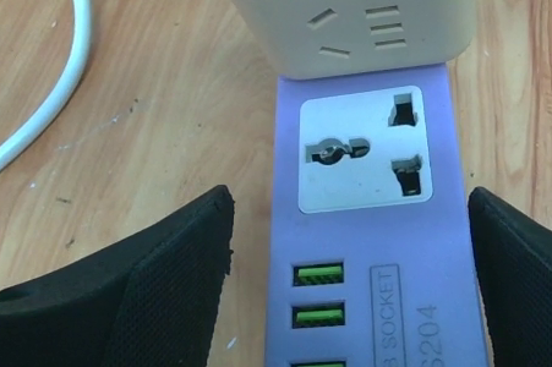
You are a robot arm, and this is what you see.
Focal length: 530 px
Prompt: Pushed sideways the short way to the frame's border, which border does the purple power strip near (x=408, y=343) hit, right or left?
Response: right

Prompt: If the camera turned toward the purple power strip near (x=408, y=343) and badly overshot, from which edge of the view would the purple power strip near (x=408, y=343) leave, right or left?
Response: left

